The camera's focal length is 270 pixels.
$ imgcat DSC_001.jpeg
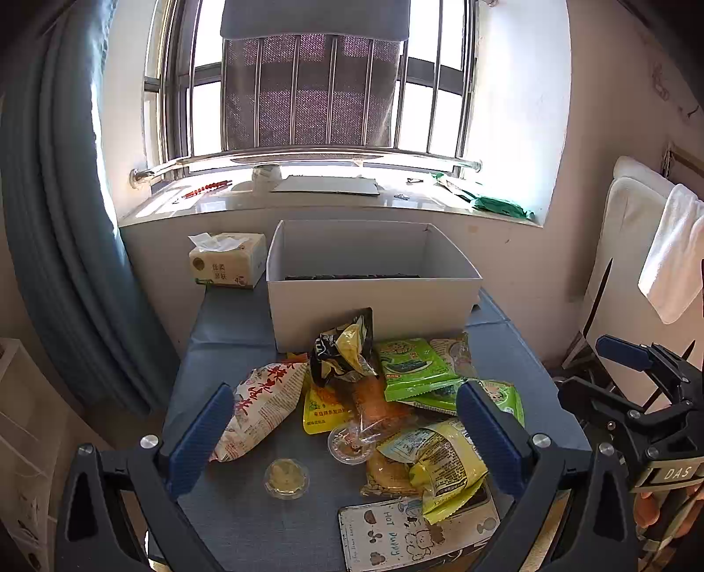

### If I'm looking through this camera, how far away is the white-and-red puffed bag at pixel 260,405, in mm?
Estimated at 255 mm.

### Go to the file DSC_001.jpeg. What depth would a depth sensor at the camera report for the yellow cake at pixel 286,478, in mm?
It's 229 mm away.

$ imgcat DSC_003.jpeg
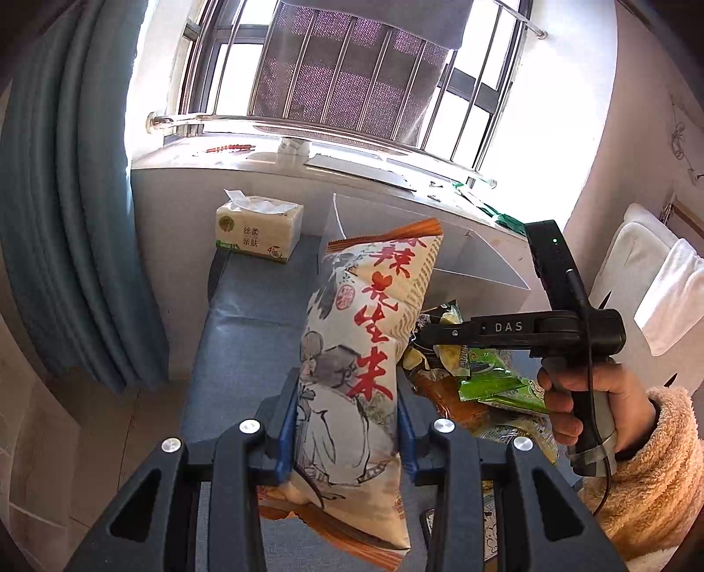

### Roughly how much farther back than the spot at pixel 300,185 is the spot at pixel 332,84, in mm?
By about 196 mm.

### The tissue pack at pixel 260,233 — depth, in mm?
Depth: 404 mm.

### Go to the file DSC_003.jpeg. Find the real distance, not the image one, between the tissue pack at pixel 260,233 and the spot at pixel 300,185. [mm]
They're about 148 mm apart.

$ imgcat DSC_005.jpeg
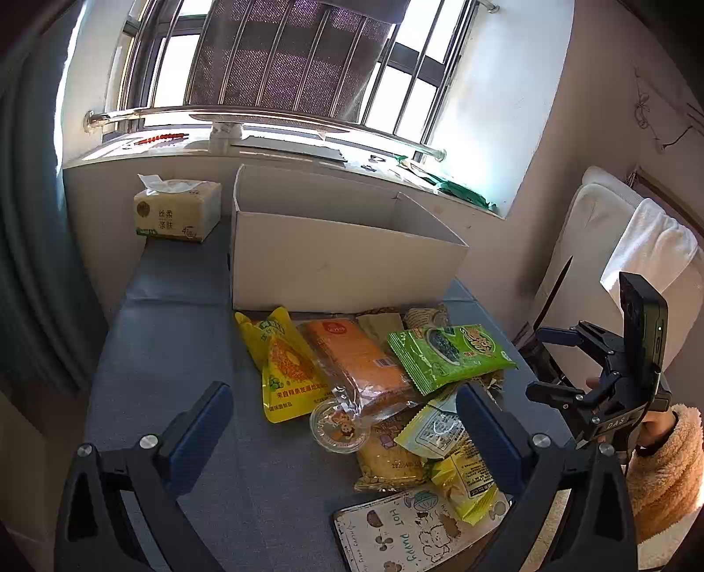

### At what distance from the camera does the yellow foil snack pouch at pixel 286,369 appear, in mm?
I'd estimate 218 mm.

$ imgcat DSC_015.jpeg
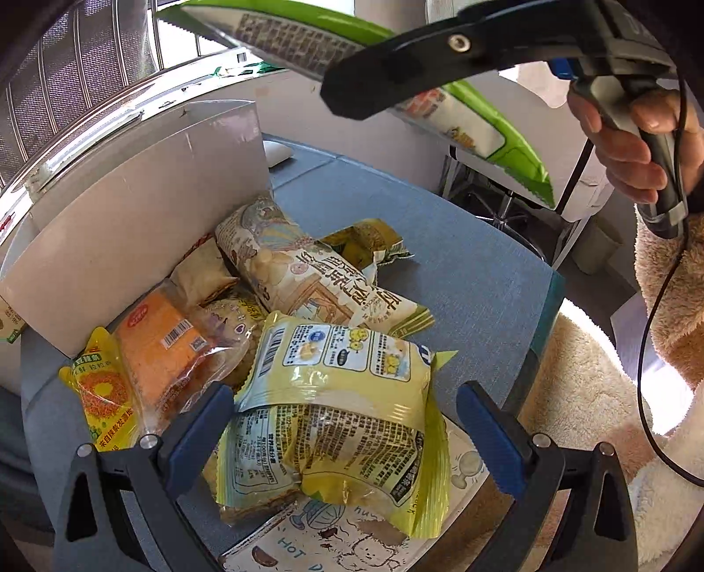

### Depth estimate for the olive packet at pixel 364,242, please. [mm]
I'd estimate 187 mm.

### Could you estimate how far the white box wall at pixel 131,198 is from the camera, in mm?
The depth is 150 mm.

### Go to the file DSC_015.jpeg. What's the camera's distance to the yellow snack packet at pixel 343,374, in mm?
Looks like 100 mm.

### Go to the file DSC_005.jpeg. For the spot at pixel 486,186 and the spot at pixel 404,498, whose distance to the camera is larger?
The spot at pixel 486,186 is deeper.

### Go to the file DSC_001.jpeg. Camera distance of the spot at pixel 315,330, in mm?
About 361 mm from the camera.

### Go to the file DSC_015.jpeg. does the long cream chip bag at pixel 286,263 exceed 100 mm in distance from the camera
Yes.

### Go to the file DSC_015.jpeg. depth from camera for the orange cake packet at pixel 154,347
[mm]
It's roughly 137 mm from the lens.

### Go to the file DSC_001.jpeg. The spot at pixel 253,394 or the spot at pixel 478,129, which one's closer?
The spot at pixel 253,394 is closest.

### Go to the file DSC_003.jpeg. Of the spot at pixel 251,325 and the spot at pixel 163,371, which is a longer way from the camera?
the spot at pixel 163,371

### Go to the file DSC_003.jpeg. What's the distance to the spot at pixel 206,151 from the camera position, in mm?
The camera is 534 mm from the spot at pixel 206,151.

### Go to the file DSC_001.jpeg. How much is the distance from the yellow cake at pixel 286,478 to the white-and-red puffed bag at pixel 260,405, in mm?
~82 mm

